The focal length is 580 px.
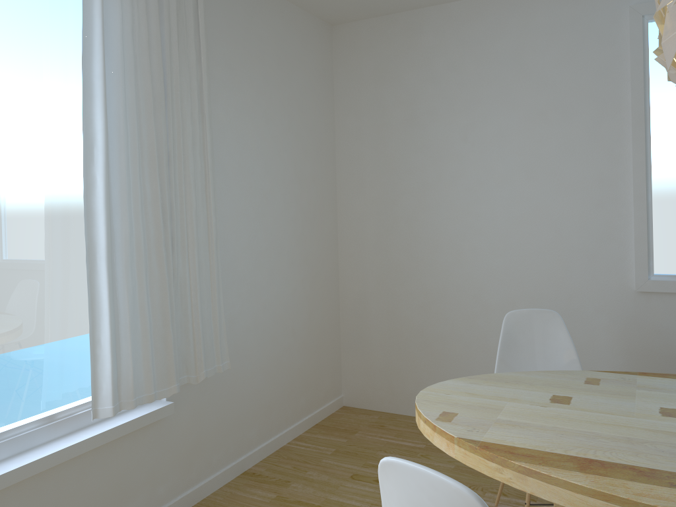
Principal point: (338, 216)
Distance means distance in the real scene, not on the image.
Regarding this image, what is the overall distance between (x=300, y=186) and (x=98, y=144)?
1.59 m

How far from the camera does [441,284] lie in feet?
12.5

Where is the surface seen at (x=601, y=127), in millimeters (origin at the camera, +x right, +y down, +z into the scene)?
(1503, -512, 3339)

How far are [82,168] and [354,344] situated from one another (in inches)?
92.4

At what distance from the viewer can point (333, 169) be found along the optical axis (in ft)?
13.5

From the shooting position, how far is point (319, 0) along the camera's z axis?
3649 millimetres

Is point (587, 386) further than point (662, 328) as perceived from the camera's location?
No

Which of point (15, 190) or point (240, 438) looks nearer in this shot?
point (15, 190)

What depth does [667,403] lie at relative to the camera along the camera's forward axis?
1913 mm

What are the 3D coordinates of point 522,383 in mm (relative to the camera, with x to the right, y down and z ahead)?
(685, 621, 2170)

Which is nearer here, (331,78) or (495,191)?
(495,191)

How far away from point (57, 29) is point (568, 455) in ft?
7.63

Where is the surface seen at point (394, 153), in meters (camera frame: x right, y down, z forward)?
(0.38, -0.43, 3.94)

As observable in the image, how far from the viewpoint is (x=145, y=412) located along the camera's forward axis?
250 cm

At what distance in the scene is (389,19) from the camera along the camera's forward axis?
3.94 meters

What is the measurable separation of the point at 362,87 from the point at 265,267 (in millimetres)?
1490

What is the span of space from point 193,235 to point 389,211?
1625mm

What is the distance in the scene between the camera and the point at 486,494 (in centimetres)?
283

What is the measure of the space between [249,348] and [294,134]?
134 centimetres

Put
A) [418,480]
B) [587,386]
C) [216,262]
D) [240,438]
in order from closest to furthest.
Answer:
[418,480]
[587,386]
[216,262]
[240,438]

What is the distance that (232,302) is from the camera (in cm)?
310

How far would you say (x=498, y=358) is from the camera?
8.84 ft

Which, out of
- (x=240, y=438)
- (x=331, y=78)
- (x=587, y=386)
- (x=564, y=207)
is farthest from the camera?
(x=331, y=78)
